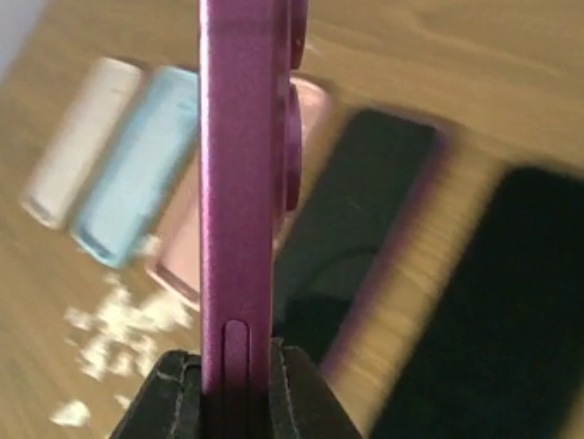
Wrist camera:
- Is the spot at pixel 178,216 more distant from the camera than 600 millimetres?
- no
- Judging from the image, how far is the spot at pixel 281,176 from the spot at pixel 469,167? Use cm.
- around 27 centimetres
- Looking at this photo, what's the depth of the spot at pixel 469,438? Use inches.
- around 11 inches
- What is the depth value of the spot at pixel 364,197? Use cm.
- around 35 centimetres
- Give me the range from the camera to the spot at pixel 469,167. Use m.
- around 0.33 metres
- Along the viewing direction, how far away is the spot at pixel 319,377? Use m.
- around 0.08 metres
